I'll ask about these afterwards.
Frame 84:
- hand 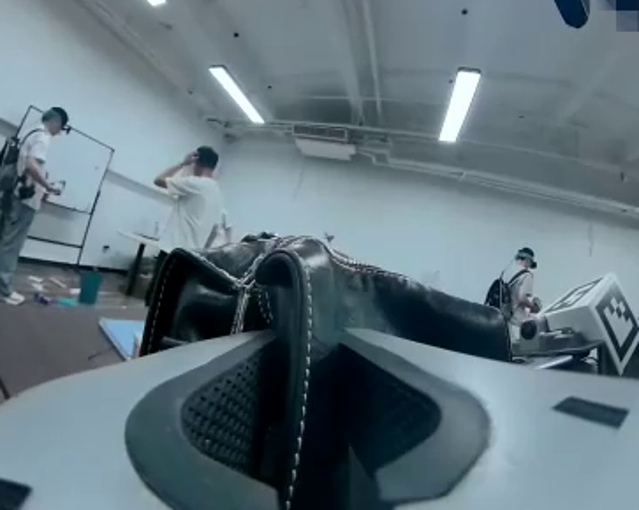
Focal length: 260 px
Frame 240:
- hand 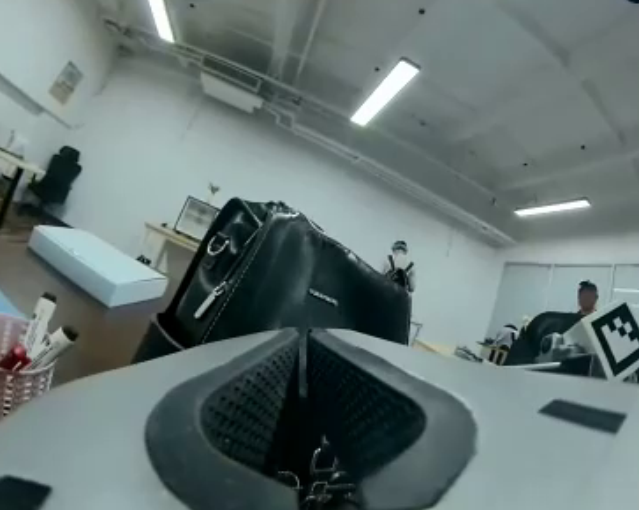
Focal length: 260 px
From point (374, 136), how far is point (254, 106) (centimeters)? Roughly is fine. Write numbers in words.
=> Two hundred nineteen centimetres
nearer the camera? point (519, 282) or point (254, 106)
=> Point (254, 106)
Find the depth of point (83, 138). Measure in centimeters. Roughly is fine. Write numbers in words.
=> Three hundred seventeen centimetres
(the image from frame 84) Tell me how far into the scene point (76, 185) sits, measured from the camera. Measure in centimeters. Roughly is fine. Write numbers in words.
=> Two hundred forty-seven centimetres
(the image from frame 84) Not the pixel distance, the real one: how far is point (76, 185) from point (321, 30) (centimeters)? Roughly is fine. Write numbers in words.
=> Three hundred fifty-eight centimetres
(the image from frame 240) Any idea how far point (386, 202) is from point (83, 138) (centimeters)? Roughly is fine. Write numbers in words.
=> Five hundred forty-two centimetres
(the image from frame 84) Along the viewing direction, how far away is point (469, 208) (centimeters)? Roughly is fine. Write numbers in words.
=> Four hundred five centimetres
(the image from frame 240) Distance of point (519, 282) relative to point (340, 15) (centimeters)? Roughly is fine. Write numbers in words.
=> Five hundred fifty-six centimetres
